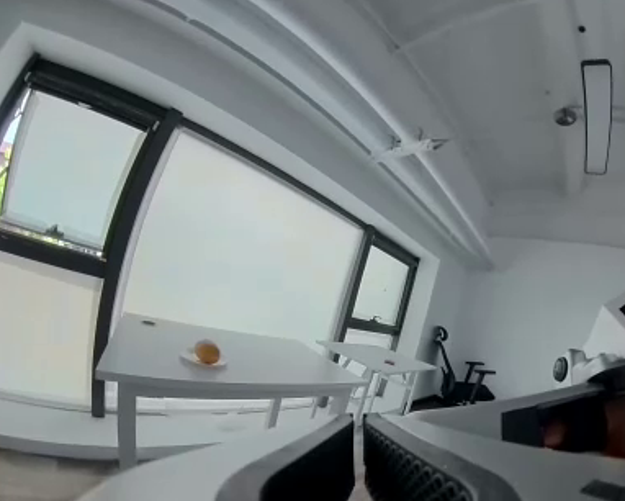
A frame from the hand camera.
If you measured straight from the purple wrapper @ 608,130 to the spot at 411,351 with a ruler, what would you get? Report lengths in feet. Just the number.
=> Not visible
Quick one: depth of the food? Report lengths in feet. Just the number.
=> 2.1
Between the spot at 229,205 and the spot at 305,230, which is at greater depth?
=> spot at 305,230
